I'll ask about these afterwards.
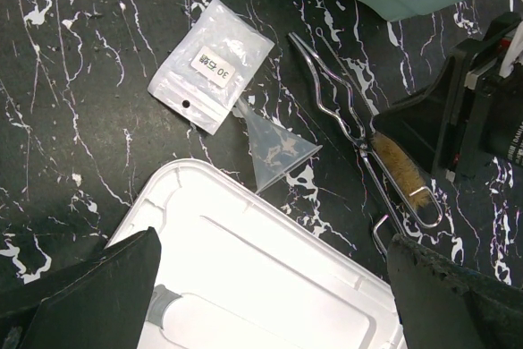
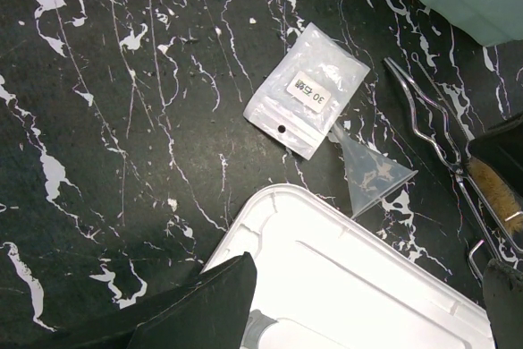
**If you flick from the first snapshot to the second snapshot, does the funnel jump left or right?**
Right.

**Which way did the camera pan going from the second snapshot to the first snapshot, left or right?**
Right.

